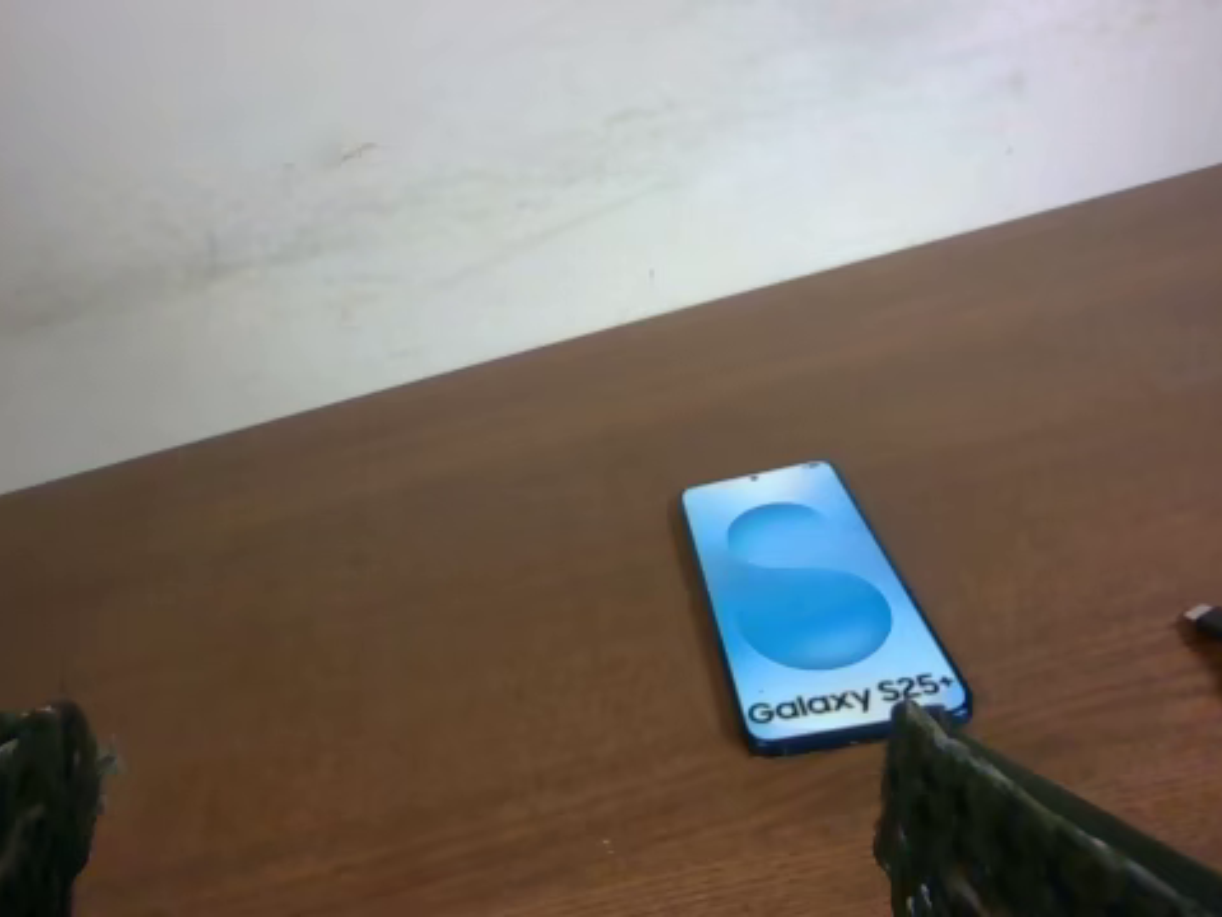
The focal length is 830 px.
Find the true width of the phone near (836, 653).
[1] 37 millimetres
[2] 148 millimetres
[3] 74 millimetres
[3]
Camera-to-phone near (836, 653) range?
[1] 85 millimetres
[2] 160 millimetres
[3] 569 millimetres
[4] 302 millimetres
[4]
